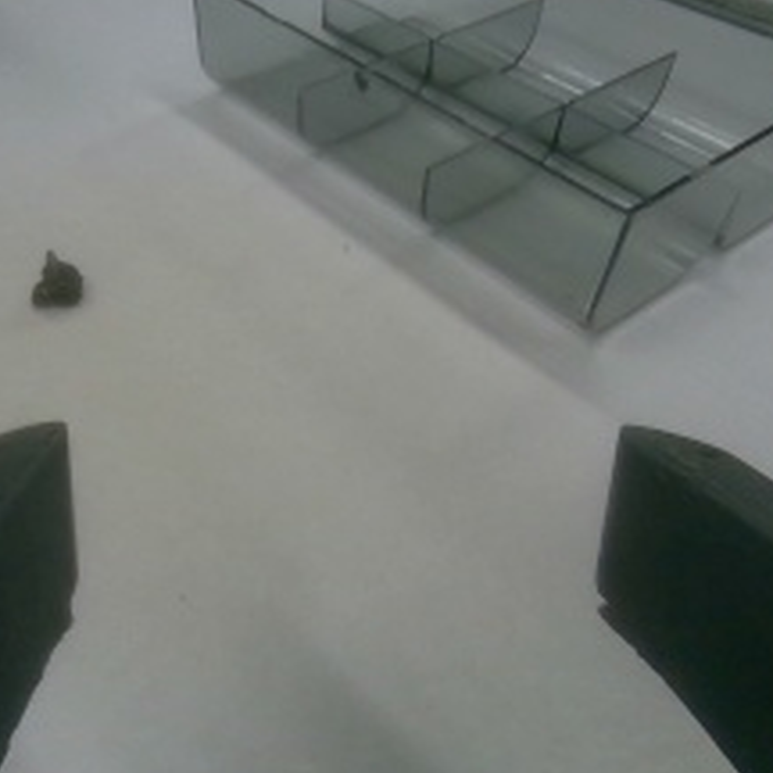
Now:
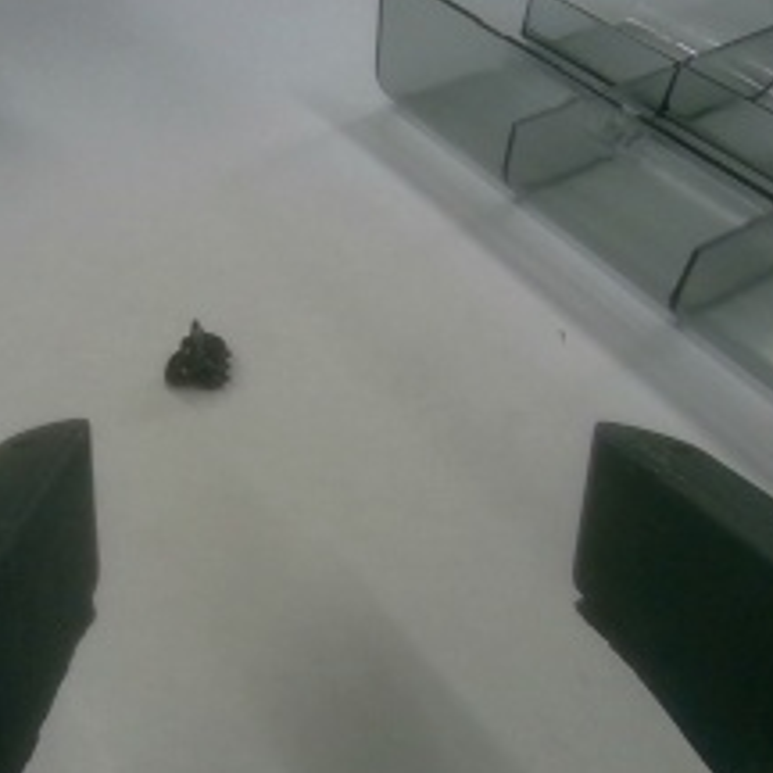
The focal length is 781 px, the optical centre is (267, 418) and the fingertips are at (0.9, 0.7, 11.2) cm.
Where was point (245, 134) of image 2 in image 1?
[96, 117]
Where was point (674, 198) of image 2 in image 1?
[429, 141]
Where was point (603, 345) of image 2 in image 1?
[377, 252]
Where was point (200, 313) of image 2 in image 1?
[58, 248]
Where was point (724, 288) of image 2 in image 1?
[468, 204]
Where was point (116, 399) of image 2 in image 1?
out of view
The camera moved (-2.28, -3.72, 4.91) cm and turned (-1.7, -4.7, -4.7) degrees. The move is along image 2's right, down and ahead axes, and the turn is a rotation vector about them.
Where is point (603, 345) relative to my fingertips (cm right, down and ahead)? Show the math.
In image 1: (377, 252)
Lens distortion: small
Without the rotation = (377, 252) rotated by (1.7, 4.7, 4.7) degrees = (459, 237)
Shift in x = 459 - 603 = -144 px
Pixels from centre = 459 - 267 = 192 px
Depth = (focal length * move right - pixels from centre * move ahead) / shift = (781 * (-2.28) - 192 * 4.91) / (-144) = (-1780.68 - 942.72) / (-144) = -2723.4 / (-144) = 18.9 cm
Right of the camera = (x - centre x) * depth / focal length = (603 - 267) * 18.9 / 781 = 8.1 cm
Down from the camera = (y - centre y) * depth / focal length = (345 - 418) * 18.9 / 781 = -1.8 cm
Offset = (right, down, depth) - fingertips = (8.1, -1.8, 18.9) - (0.9, 0.7, 11.2) = (7.2, -2.5, 7.7) cm
Between the fingers? no
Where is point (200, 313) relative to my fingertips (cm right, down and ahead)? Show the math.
In image 1: (58, 248)
Lens distortion: small
Without the rotation = (58, 248) rotated by (1.7, 4.7, 4.7) degrees = (139, 213)
Shift in y = 213 - 313 = -100 px
Pixels from centre = 213 - 418 = -205 px
Depth = (focal length * move down - pixels from centre * move ahead) / shift = (781 * (-3.72) - (-205) * 4.91) / (-100) = (-2905.32 - (-1006.55)) / (-100) = -1898.77 / (-100) = 19.0 cm
Right of the camera = (x - centre x) * depth / focal length = (200 - 267) * 19.0 / 781 = -1.6 cm
Down from the camera = (y - centre y) * depth / focal length = (313 - 418) * 19.0 / 781 = -2.6 cm
Offset = (right, down, depth) - fingertips = (-1.6, -2.6, 19.0) - (0.9, 0.7, 11.2) = (-2.5, -3.3, 7.8) cm
Between the fingers? no
